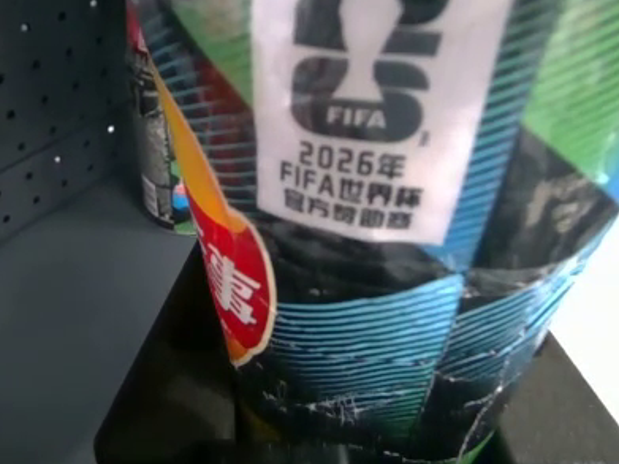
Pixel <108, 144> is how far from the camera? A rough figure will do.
about 405 mm

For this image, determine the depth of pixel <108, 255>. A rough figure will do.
about 367 mm

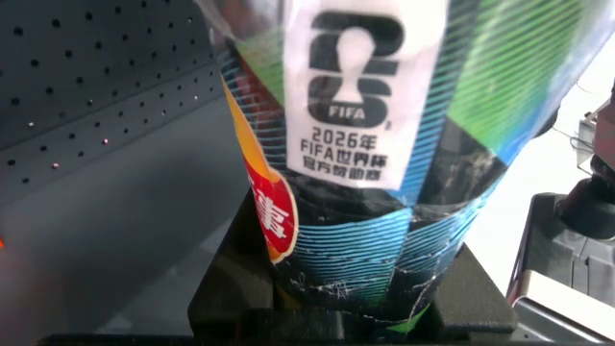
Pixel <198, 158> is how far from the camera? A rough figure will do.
about 377 mm

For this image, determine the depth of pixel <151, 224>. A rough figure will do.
about 302 mm

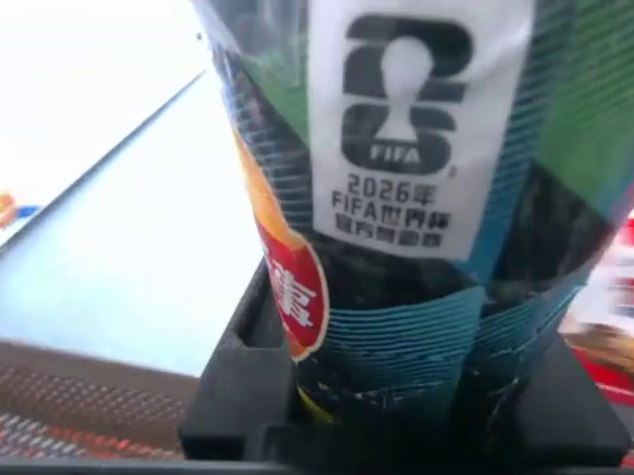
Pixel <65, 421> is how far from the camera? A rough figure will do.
about 381 mm

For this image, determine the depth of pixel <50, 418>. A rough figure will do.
about 384 mm

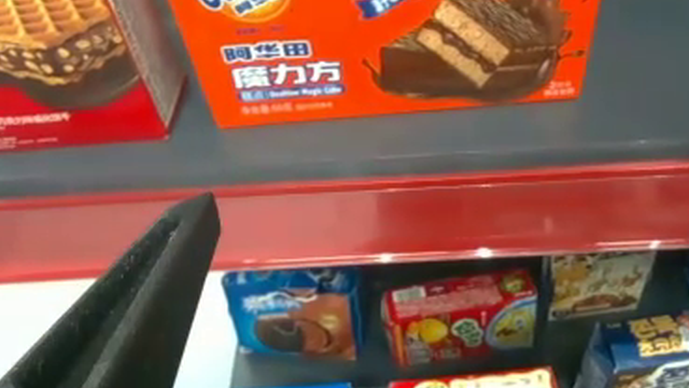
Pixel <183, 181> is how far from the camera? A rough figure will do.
about 271 mm

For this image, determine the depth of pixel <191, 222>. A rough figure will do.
about 120 mm

